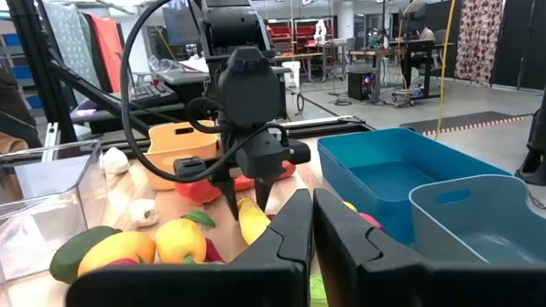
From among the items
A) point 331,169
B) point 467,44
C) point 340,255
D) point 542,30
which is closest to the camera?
point 340,255

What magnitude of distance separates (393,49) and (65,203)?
5.069 meters

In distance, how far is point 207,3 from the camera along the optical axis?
1.164ft

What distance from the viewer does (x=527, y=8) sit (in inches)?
185.39

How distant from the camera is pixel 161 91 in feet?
3.614

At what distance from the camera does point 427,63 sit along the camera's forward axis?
460.8cm

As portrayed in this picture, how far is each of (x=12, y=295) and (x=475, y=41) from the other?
22.917 feet

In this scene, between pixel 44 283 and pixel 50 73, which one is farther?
pixel 50 73

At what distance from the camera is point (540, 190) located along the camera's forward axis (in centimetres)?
211.3

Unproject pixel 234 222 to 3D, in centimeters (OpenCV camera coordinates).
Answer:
(-5.4, 9.9, 43.4)

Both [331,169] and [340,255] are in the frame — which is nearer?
[340,255]

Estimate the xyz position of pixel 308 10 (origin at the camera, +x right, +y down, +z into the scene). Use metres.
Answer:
(0.604, -2.434, 5.049)

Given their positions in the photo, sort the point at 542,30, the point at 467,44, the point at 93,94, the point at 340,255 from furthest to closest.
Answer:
the point at 467,44
the point at 542,30
the point at 93,94
the point at 340,255

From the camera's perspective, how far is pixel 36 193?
1.692 ft

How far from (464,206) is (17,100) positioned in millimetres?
1542

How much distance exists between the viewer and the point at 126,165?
65.1 centimetres

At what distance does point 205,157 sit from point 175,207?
0.106 m

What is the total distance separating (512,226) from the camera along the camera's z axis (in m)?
0.329

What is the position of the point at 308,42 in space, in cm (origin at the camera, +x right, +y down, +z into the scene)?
(62.3, -194.6, 522.0)

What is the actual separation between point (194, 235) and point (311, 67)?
5649mm

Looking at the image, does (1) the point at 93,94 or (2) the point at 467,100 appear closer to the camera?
(1) the point at 93,94

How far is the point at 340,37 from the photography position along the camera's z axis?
5.235 meters

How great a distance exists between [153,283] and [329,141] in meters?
0.540
